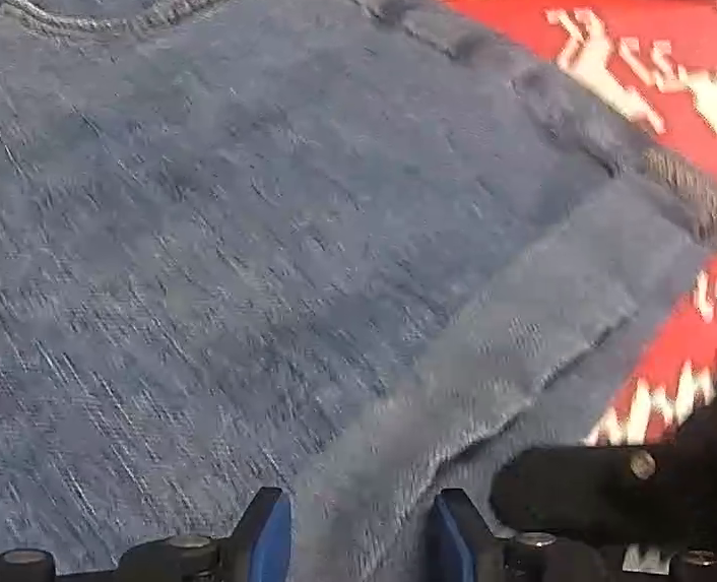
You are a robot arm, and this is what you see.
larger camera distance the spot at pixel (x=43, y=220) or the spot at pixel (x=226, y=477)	the spot at pixel (x=43, y=220)
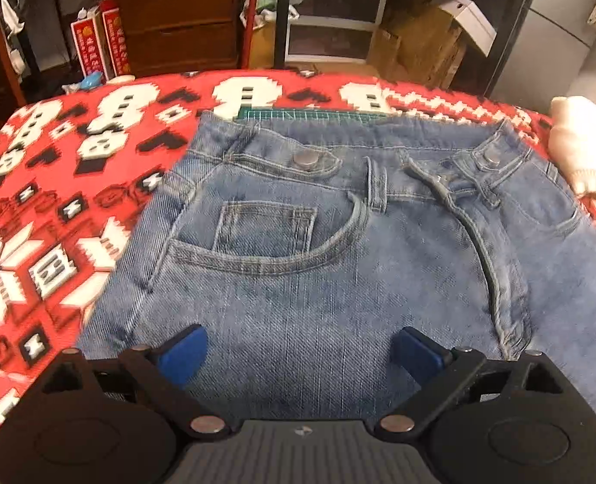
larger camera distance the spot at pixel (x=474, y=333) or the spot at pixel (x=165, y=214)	the spot at pixel (x=165, y=214)
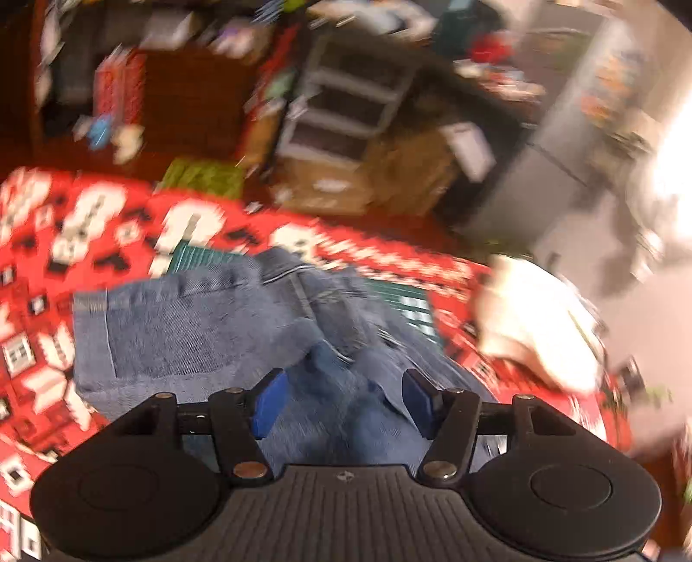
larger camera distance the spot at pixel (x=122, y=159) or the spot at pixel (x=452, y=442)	the spot at pixel (x=122, y=159)
